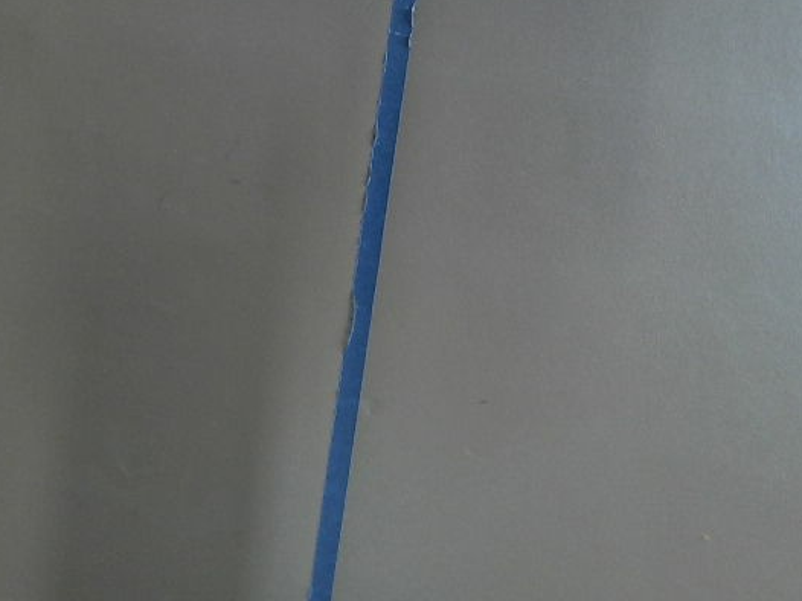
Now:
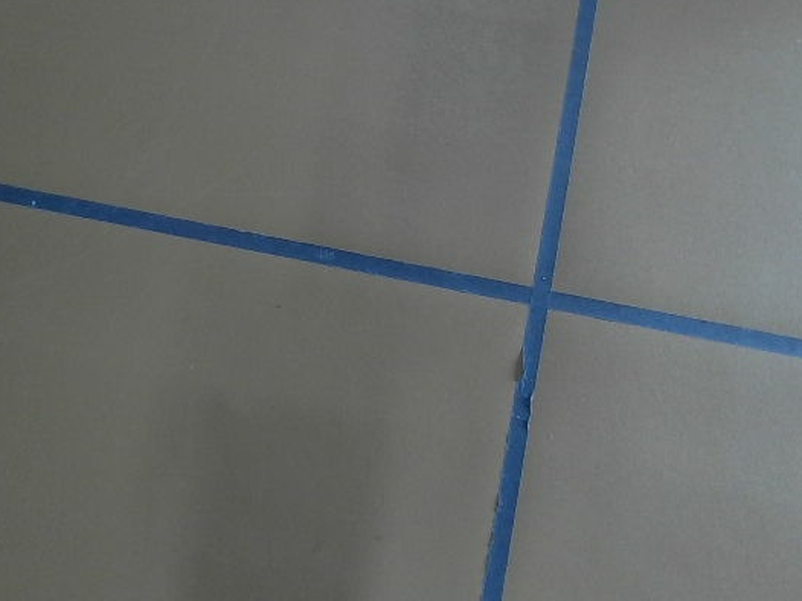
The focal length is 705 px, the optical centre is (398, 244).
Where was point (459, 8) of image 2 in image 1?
out of view
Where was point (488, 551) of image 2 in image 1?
[365, 189]
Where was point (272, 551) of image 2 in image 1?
[111, 203]
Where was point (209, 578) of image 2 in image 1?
[41, 237]
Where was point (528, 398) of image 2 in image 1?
[408, 11]
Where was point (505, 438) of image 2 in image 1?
[382, 59]
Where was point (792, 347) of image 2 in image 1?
out of view
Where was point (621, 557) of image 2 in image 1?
[519, 188]
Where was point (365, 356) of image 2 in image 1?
out of view
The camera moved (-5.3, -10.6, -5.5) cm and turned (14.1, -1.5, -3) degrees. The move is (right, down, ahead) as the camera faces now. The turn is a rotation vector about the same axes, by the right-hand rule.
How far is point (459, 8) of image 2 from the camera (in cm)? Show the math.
In image 1: out of view, so can't triangulate
Estimated depth ≈ 42.1 cm
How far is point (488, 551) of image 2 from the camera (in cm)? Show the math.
In image 1: (365, 189)
Lens distortion: small
Corrected for the turn = (365, 189) rotated by (-14.1, 1.5, 3) degrees = (382, 362)
Parallax in y = 362 − 551 = -189 px
Pixels from centre = 362 − 244 = 118 px
Depth = (focal length × move down − pixels from centre × move ahead) ÷ parallax = (705 × (-10.6) − 118 × (-5.5)) ÷ (-189) = (-7473 − (-649)) ÷ (-189) = -6824 ÷ (-189) = 36.1 cm
